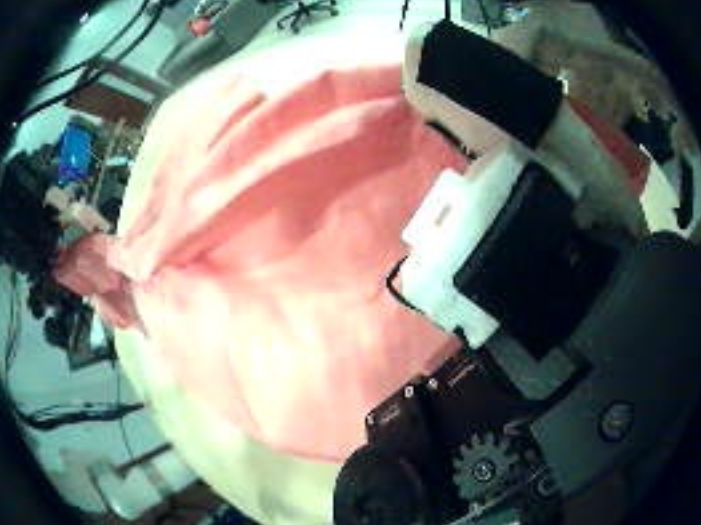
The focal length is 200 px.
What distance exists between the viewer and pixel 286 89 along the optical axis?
0.138m

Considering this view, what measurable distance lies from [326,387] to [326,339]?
35 millimetres

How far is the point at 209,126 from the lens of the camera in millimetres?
176

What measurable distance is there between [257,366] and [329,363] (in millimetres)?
64

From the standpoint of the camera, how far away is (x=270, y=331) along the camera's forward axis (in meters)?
0.136

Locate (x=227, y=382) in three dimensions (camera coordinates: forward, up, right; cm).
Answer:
(14.3, -10.5, -10.9)

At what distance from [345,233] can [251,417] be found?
178mm

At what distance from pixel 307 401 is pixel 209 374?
104 mm

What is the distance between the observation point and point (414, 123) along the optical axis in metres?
0.111

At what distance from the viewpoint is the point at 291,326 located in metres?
0.131

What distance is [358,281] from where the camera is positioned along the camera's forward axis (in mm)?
119

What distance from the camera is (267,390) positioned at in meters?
0.134

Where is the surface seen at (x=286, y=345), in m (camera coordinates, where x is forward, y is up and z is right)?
(0.131, -0.058, -0.045)

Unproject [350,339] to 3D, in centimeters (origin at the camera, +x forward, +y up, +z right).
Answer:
(11.8, -4.7, 0.0)

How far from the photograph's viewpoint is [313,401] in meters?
0.123

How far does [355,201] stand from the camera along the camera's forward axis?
0.122 meters

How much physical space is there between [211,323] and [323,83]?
22.0 centimetres
